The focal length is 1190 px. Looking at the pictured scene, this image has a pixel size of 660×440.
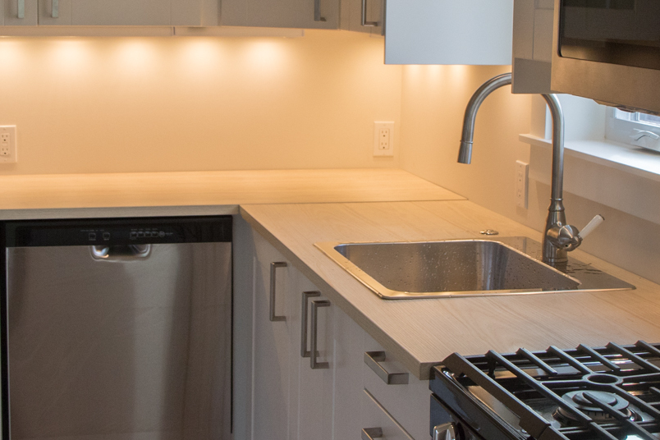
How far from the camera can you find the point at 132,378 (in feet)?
10.5

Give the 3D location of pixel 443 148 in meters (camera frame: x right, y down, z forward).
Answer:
(0.33, -0.21, 3.42)

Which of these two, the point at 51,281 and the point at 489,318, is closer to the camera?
the point at 489,318

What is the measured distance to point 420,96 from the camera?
359 cm

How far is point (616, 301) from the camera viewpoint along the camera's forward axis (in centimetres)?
218

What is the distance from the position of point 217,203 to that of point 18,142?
2.51 ft

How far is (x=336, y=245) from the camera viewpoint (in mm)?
2644

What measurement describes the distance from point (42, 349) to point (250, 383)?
56 centimetres

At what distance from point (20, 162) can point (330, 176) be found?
3.10 feet

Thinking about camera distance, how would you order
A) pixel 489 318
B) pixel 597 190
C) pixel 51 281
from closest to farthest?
pixel 489 318 < pixel 597 190 < pixel 51 281

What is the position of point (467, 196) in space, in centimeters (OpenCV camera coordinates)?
(38, -7, 326)

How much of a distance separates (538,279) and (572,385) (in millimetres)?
881

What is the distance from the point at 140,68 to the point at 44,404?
1.07 m

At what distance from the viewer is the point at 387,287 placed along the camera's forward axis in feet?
8.62

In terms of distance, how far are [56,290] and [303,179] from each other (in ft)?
2.82

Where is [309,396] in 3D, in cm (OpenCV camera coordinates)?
(-5, 38, 258)

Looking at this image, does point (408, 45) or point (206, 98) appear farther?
point (206, 98)

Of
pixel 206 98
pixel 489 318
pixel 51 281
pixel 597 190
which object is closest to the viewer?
pixel 489 318

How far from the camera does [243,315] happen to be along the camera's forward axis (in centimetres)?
324

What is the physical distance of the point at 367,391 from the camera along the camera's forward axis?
83.9 inches

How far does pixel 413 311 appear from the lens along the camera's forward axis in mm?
2081

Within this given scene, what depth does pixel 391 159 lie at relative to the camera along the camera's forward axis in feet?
12.6
